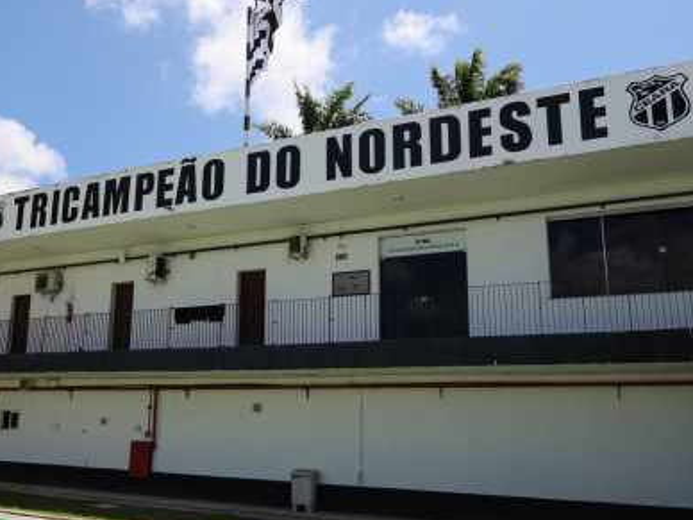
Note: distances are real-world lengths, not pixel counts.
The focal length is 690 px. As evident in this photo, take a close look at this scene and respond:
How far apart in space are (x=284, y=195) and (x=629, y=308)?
650cm

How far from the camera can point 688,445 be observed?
12248mm

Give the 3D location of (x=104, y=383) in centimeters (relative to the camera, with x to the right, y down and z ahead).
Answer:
(-609, 309, 1646)

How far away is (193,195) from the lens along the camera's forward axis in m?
14.8

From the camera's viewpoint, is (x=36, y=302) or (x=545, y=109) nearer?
(x=545, y=109)

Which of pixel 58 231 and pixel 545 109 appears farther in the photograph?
pixel 58 231

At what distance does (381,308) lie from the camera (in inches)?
575

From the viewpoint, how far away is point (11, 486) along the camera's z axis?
15.9m

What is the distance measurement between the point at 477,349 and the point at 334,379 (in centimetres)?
346

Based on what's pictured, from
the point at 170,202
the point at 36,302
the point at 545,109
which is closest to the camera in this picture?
the point at 545,109

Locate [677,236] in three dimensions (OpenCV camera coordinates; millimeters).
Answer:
(5577, -370, 13133)

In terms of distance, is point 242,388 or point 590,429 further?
point 242,388

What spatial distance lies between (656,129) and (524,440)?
5.61 metres

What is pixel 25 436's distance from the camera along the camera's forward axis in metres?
17.1

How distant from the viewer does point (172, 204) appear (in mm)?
14925

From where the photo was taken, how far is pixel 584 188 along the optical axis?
541 inches

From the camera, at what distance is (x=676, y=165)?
12888 mm

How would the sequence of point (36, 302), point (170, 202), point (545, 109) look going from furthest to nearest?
1. point (36, 302)
2. point (170, 202)
3. point (545, 109)

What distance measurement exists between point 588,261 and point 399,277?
11.5 ft

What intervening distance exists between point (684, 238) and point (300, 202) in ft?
22.4

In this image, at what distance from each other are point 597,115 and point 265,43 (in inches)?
465

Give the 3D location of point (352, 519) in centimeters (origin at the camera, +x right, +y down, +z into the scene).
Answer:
(6, 481, 1282)

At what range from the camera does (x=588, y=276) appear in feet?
43.9
